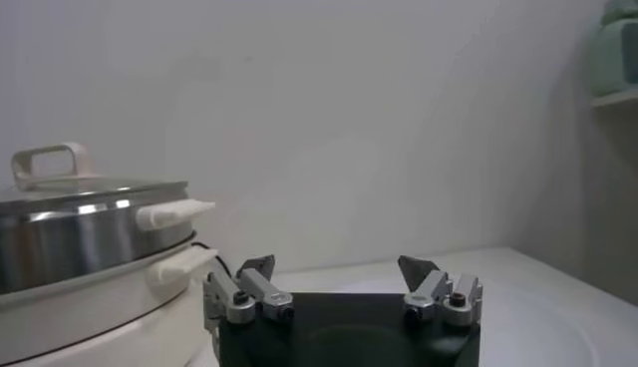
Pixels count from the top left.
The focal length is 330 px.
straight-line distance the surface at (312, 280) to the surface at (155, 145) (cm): 44
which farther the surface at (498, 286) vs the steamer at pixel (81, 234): surface at (498, 286)
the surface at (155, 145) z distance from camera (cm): 70
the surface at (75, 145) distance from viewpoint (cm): 38
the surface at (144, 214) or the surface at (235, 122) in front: surface at (144, 214)
